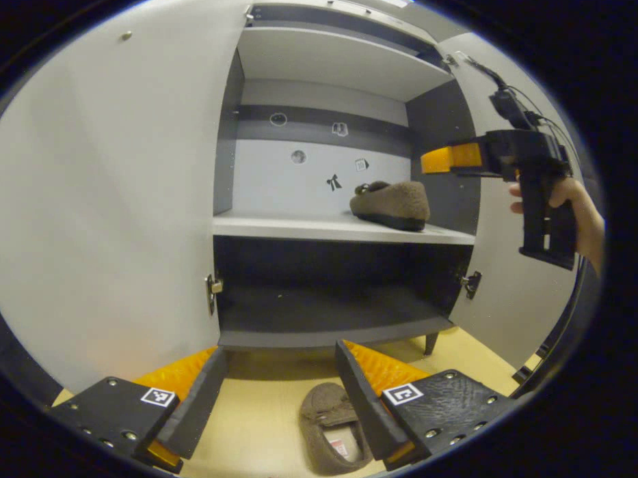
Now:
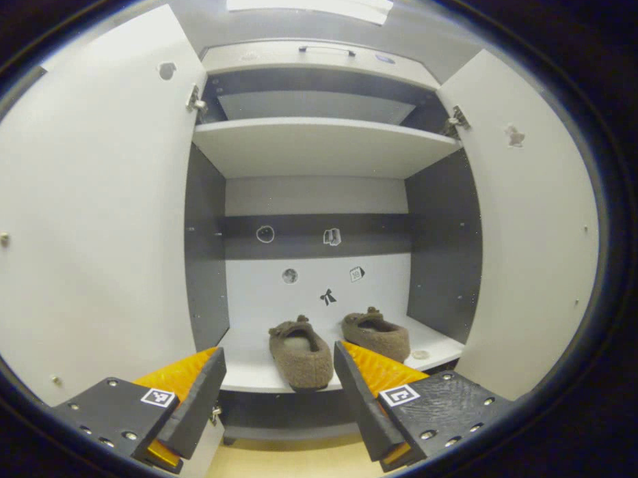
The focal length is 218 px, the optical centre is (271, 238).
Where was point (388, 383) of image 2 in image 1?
on the gripper
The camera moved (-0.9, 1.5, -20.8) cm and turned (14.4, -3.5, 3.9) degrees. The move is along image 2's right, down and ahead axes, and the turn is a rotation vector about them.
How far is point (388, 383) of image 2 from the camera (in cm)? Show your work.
Match in image 1: it moves with the camera, so can't triangulate
Estimated depth ~ 7.6 cm
